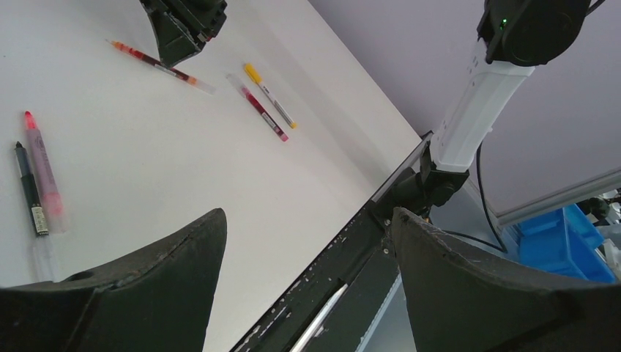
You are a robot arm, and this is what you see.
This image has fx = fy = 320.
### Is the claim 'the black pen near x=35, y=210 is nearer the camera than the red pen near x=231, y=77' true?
yes

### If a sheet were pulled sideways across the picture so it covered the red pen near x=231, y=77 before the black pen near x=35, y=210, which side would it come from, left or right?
right

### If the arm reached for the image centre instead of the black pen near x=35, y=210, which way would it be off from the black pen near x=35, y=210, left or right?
right

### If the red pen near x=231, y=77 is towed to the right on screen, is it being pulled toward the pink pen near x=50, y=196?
no

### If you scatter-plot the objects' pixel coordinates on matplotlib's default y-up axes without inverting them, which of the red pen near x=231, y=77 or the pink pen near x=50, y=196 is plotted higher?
the pink pen

